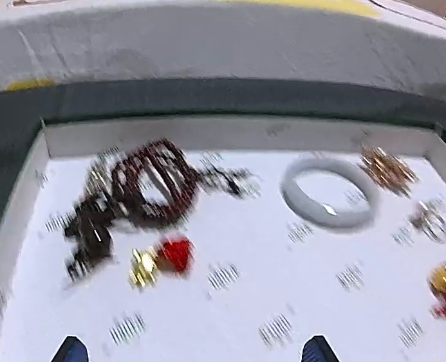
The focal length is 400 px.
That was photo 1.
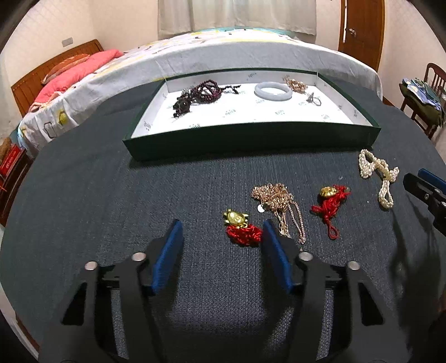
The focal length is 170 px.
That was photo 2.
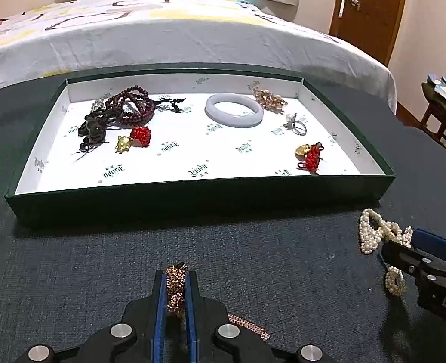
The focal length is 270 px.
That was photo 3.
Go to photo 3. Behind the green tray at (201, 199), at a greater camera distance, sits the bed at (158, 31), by 10.5 inches.
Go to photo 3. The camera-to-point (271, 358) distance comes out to 2.4 inches.
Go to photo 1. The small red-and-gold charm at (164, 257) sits 8.1 inches from the camera.
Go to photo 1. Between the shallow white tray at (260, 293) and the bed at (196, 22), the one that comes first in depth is the shallow white tray.
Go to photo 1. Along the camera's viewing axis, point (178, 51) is 17.6 inches out.
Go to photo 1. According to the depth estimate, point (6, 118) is 14.0 inches from the camera.
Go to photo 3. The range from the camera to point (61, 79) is 15.1 inches.
